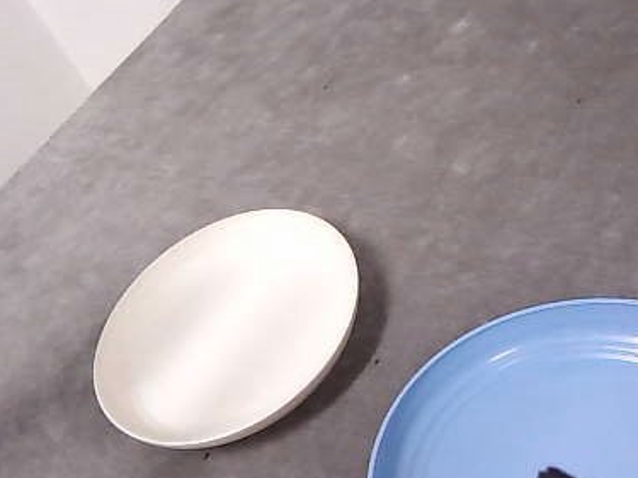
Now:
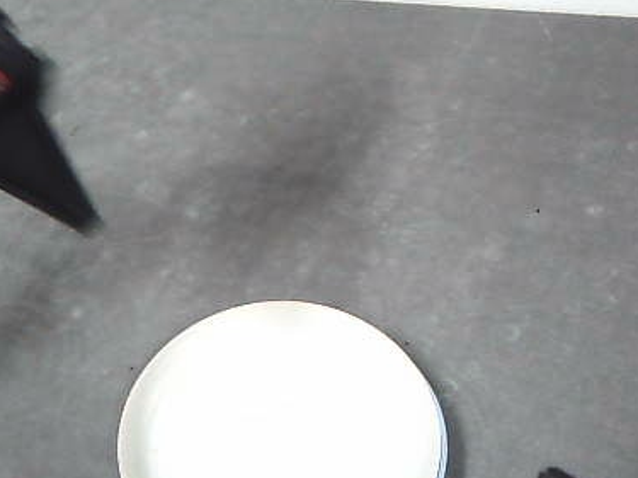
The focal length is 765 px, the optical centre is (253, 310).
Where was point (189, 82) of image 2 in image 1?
[464, 10]
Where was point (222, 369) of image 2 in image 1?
[491, 368]
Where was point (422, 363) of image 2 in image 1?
out of view
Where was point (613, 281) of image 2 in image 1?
out of view
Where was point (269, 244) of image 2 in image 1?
[564, 201]
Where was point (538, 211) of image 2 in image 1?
out of view
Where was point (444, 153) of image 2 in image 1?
out of view
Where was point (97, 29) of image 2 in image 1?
out of view
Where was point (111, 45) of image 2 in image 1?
out of view
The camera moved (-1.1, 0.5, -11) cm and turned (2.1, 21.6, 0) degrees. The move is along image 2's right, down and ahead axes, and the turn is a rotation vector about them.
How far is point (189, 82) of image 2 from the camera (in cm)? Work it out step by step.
In image 1: (464, 10)
Lens distortion: small
Corrected for the turn = (464, 10) rotated by (-2.1, -21.6, 0) degrees = (169, 51)
Shift in y = 51 - 82 = -31 px
Pixels from centre = 51 - 310 = -259 px
Depth = (focal length × move down - pixels from centre × move ahead) / shift = (765 × 0.5 - (-259) × (-11)) / (-31) = (382.5 - 2849) / (-31) = -2466.5 / (-31) = 79.6 cm
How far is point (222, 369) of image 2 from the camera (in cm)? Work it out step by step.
In image 1: (491, 368)
Lens distortion: small
Corrected for the turn = (491, 368) rotated by (-2.1, -21.6, 0) degrees = (195, 394)
Shift in x = 195 - 222 = -27 px
Pixels from centre = 195 - 253 = -58 px
Depth = (focal length × move right - pixels from centre × move ahead) / shift = (765 × (-1.1) - (-58) × (-11)) / (-27) = (-841.5 - 638) / (-27) = -1479.5 / (-27) = 54.8 cm
